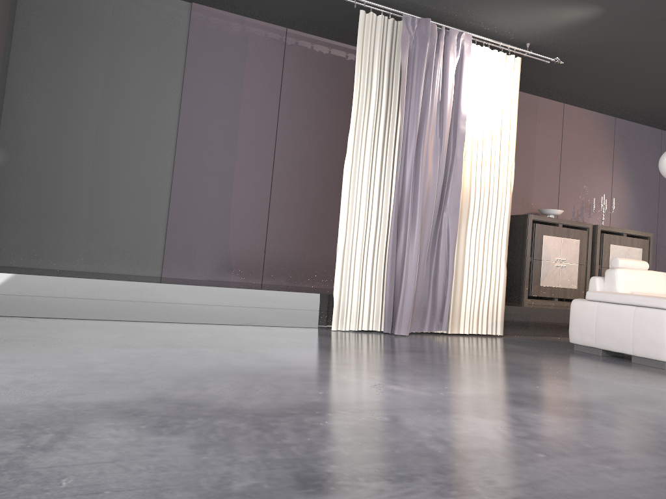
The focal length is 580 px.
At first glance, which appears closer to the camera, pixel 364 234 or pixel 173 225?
pixel 364 234

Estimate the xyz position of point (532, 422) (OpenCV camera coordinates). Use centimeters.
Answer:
(80, 81, 231)

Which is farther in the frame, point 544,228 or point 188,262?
point 544,228

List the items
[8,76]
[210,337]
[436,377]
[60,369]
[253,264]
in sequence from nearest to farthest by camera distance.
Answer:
[60,369] → [436,377] → [210,337] → [8,76] → [253,264]

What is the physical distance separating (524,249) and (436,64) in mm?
2784

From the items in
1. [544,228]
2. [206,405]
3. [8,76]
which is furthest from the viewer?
[544,228]

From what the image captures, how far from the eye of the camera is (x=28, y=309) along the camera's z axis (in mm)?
4080

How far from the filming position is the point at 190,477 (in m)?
1.43

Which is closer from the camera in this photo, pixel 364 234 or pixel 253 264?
pixel 364 234

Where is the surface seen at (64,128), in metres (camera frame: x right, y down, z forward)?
(-2.40, -0.82, 5.15)

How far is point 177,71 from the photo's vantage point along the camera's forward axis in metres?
5.60

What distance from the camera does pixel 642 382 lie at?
360cm

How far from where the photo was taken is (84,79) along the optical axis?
17.2ft

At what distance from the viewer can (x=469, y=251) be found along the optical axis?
557 cm

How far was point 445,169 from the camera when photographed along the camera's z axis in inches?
213

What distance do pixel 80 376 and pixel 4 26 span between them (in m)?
3.32

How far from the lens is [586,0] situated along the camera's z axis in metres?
4.93

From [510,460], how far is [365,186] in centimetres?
348

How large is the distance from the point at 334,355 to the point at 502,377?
1.00 metres

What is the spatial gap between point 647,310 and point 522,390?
2079 mm

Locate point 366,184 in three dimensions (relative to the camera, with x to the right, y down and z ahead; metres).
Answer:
(0.30, -0.32, 5.10)

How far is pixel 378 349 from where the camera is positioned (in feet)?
13.2

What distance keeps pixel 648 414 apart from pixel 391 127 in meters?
3.25
